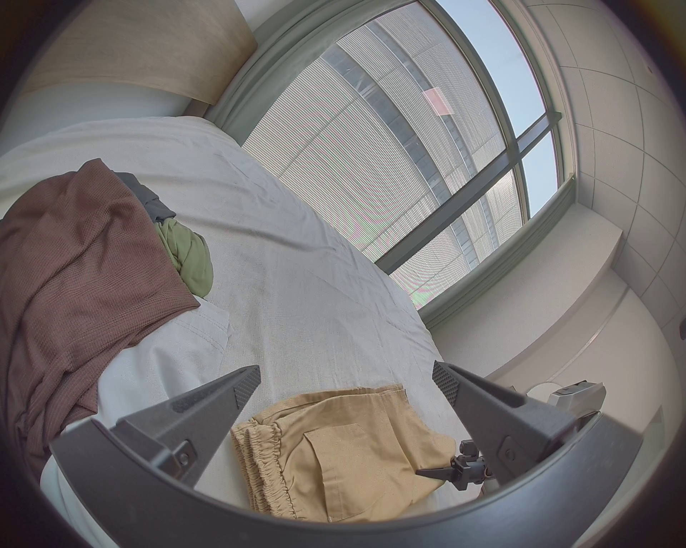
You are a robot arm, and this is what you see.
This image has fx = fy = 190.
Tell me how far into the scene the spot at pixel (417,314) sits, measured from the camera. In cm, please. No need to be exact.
Somewhere near 138 centimeters.
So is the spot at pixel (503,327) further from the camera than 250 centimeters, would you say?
no
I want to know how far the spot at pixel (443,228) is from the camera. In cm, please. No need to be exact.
The spot at pixel (443,228) sits about 135 centimeters away.
